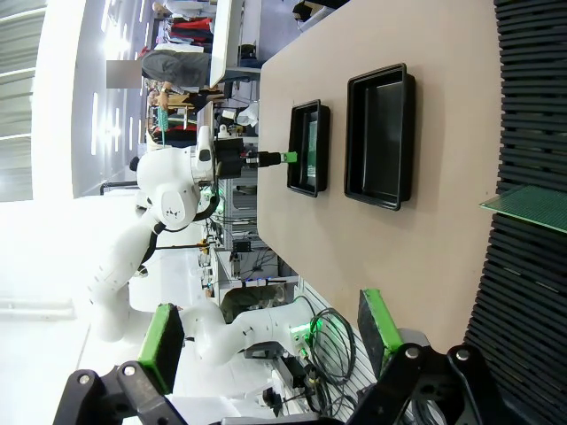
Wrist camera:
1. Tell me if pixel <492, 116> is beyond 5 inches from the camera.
yep
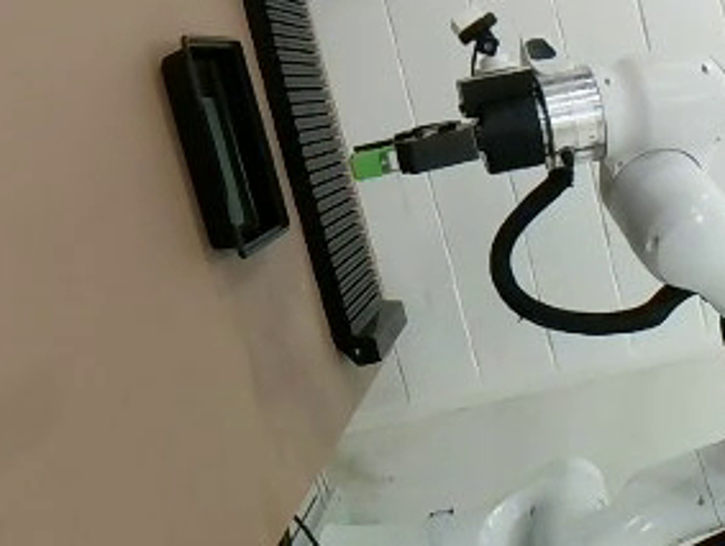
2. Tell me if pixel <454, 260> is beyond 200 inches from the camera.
nope
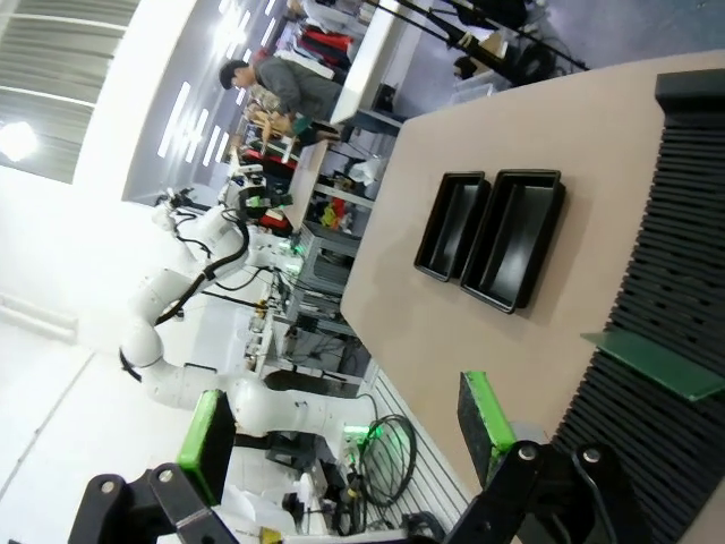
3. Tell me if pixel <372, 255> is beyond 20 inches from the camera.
yep
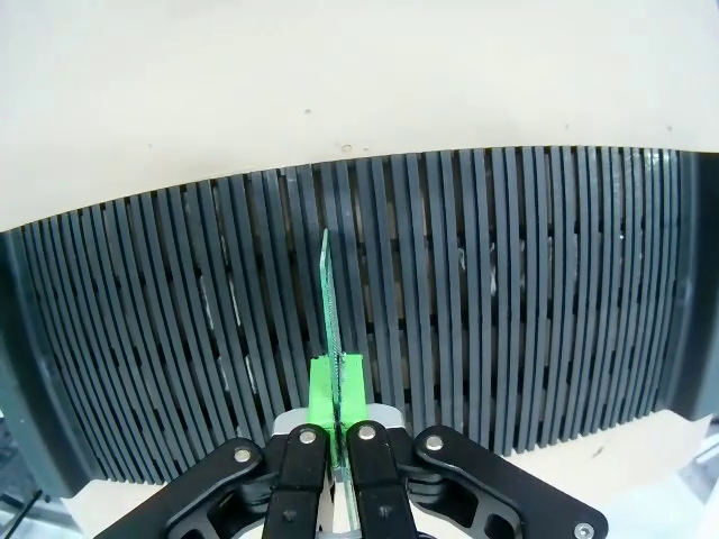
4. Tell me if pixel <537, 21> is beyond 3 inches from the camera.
yep
